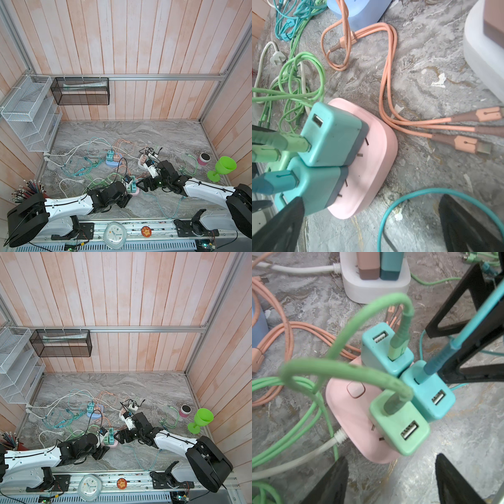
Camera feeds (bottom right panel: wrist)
the mint-green plug @ [398, 424] vertical offset from gripper line, gripper frame - Up: 25 millimetres
wrist frame vert delta from the gripper's centerline to the white socket @ [375, 284] - Up: 110 millimetres
forward end effector travel left to the mint-green plug @ [398, 424] - 7 millimetres
the white socket @ [375, 284] depth along approach from the fingertips - 161 millimetres
the white socket @ [375, 284] offset left or right of the fingertips - Left: 20 millimetres
fingertip-to-mint-green plug @ [398, 424] lateral offset - Right: 5 millimetres
